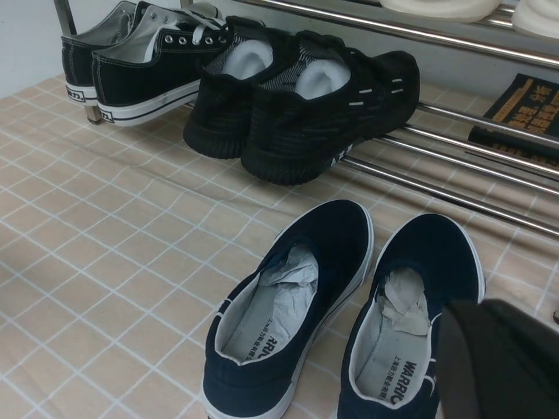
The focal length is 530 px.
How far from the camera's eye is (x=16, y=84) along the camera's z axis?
0.883 m

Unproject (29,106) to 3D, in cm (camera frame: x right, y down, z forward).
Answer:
(-39.7, -16.4, 82.9)

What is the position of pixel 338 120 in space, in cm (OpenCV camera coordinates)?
(6.0, -9.1, 54.3)

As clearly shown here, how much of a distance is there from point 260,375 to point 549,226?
1.173 ft

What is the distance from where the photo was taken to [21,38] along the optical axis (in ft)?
2.863

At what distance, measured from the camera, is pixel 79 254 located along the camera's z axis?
0.555 meters

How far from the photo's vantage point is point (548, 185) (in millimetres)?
631

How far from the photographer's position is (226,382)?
1.166 feet

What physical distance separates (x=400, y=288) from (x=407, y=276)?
0.043 feet

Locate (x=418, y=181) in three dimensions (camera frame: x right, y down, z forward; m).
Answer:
(0.163, -0.033, 0.627)

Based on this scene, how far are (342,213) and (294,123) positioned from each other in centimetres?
10.0

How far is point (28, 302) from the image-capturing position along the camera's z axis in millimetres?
502

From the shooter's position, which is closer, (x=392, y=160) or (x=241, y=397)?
(x=241, y=397)

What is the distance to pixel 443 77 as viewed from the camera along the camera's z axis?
0.890 m

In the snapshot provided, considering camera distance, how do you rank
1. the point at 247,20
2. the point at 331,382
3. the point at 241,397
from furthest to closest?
the point at 247,20 > the point at 331,382 > the point at 241,397

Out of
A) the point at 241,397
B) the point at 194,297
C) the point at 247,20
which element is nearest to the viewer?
the point at 241,397

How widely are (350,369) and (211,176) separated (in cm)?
36.3

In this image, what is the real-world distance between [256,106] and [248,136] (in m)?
0.032

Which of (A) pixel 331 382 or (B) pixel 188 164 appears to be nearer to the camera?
(A) pixel 331 382

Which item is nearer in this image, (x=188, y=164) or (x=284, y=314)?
(x=284, y=314)

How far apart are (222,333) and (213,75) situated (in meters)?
0.286

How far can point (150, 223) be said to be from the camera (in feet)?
1.948

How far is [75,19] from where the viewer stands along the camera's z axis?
28.87 inches
